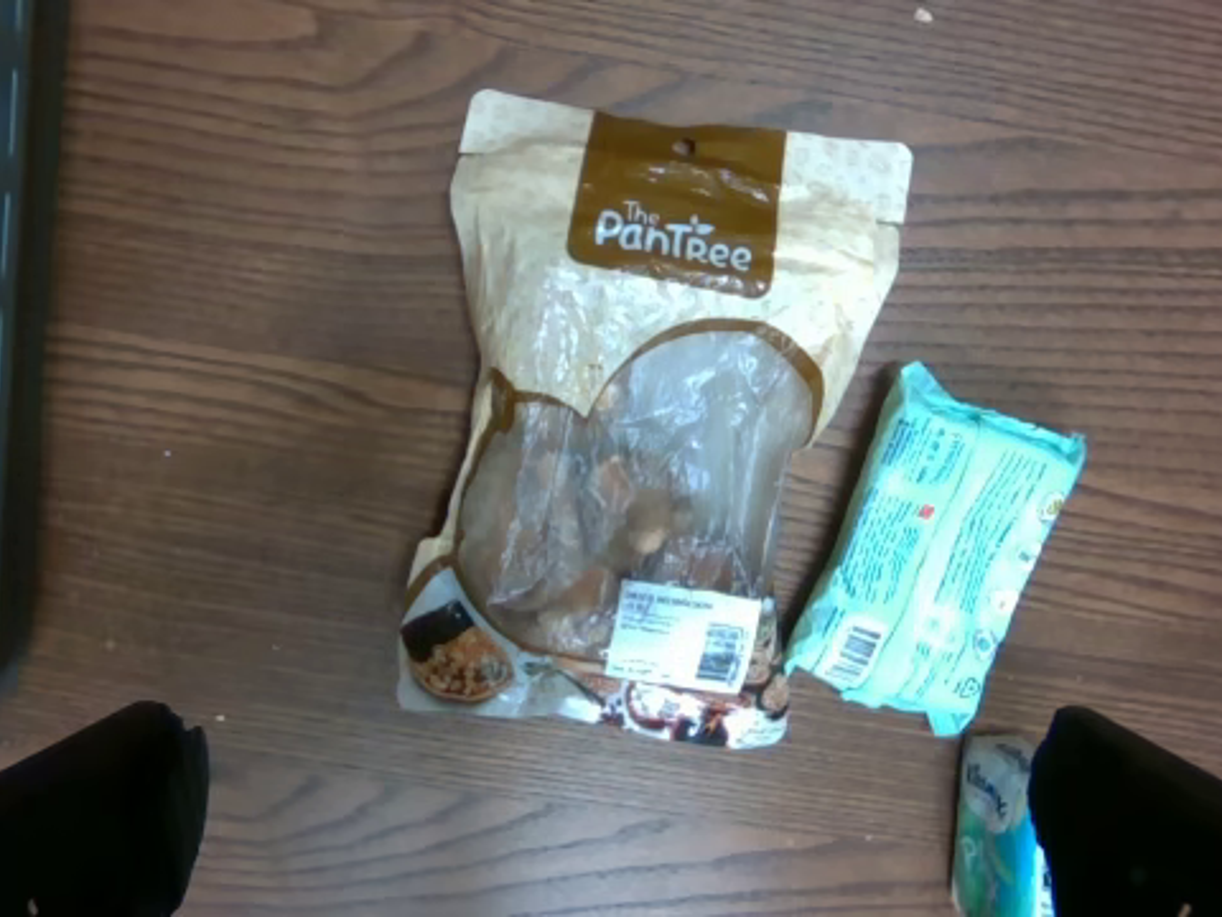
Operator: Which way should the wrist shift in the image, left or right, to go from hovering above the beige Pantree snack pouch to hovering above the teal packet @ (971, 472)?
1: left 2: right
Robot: 2
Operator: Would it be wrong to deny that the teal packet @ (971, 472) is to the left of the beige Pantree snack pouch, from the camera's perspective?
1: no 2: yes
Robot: 1
